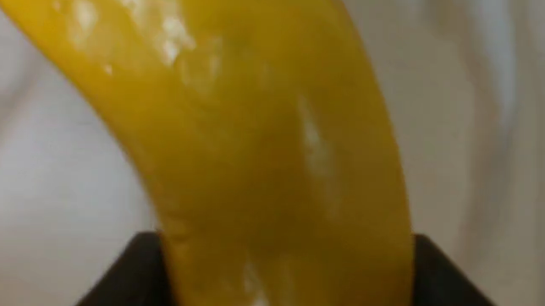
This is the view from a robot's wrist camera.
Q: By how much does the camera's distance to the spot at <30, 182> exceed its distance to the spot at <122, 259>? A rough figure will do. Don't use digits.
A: Ten centimetres
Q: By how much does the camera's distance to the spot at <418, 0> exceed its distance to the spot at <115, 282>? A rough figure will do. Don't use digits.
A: Eleven centimetres
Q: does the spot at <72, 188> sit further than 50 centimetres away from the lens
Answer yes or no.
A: No
